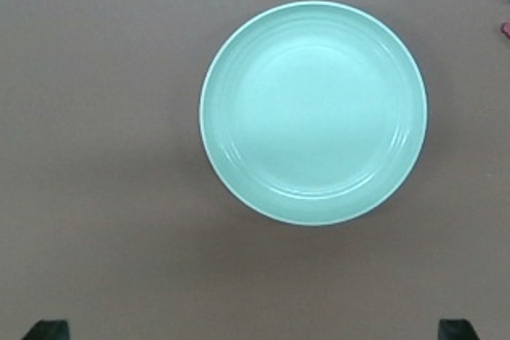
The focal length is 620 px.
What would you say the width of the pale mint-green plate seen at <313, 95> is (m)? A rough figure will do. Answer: 0.20 metres
